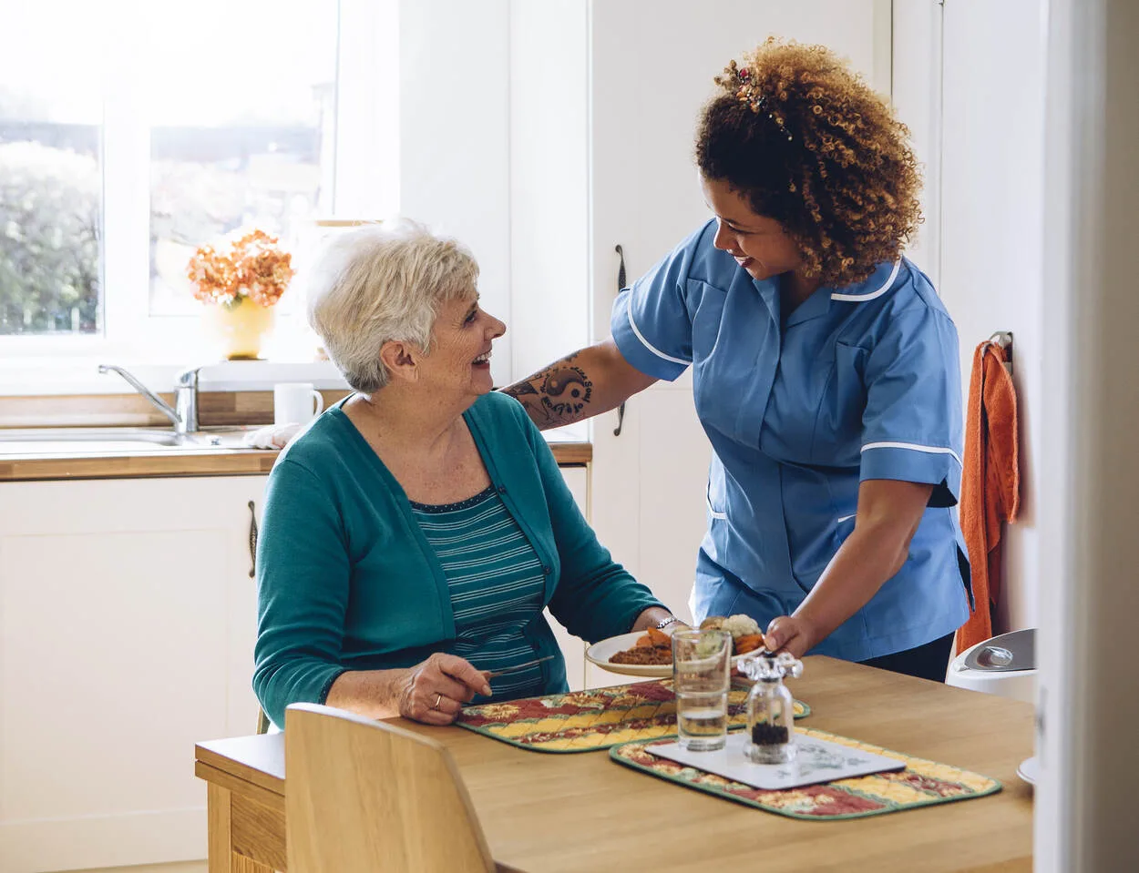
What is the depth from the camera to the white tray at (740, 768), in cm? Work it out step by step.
Edge pixels: (648, 749), (904, 767)
True size parallel to the image plane ≈ 33.3 cm
Apparent size = √((904 - 648)² + (767 - 749)²) = 257 px
Focal length ≈ 2780 px
Depth = focal length × true size / apparent size = 2780 × 33.3 / 257 = 360.2 cm
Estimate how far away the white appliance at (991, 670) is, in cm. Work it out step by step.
Edge pixels: (948, 670), (1036, 670)
True size parallel to the image plane ≈ 14.7 cm
Apparent size = 1036 - 948 = 88 px
Depth = focal length × true size / apparent size = 2780 × 14.7 / 88 = 464.4 cm
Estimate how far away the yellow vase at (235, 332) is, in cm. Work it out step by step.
Edge pixels: (204, 316), (275, 316)
True size parallel to the image plane ≈ 14.9 cm
Apparent size = 275 - 204 = 71 px
Depth = focal length × true size / apparent size = 2780 × 14.9 / 71 = 583.4 cm
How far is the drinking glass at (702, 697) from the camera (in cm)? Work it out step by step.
Edge pixels: (702, 629), (702, 751)
True size parallel to the image plane ≈ 16.3 cm
Apparent size = 751 - 629 = 122 px
Depth = focal length × true size / apparent size = 2780 × 16.3 / 122 = 371.4 cm
